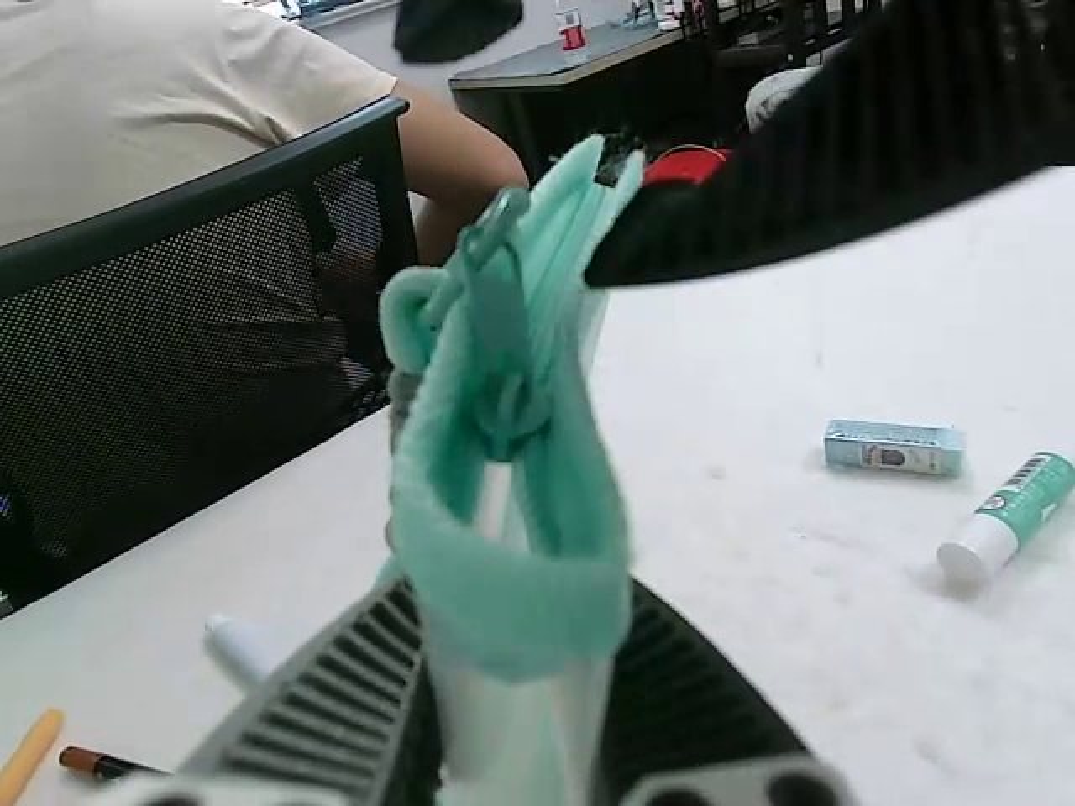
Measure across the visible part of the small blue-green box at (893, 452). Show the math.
Physical size ≈ 1.9 cm
Edges: (892, 469), (896, 426)
Size in the image = √((896 - 892)² + (469 - 426)²) = 43 px
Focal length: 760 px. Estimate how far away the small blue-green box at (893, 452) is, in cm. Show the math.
Depth = focal length × physical size / size in the image = 760 × 1.9 / 43 = 33.6 cm
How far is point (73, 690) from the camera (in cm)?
38.3
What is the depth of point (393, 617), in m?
0.110
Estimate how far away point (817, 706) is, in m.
0.258
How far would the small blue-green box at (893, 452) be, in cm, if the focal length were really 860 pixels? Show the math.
Depth = focal length × physical size / size in the image = 860 × 1.9 / 43 = 38.0 cm
